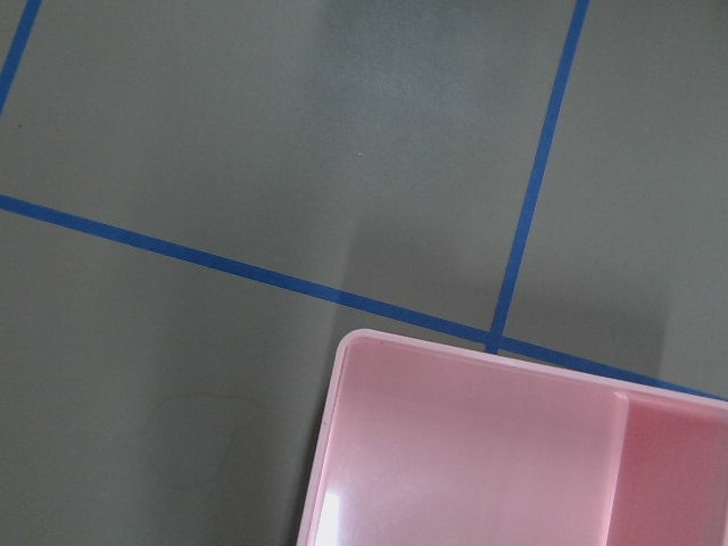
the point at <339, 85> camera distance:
40.4 cm.
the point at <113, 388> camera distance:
37.8 cm.
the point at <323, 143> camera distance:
40.0 cm.
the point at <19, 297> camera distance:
37.7 cm.
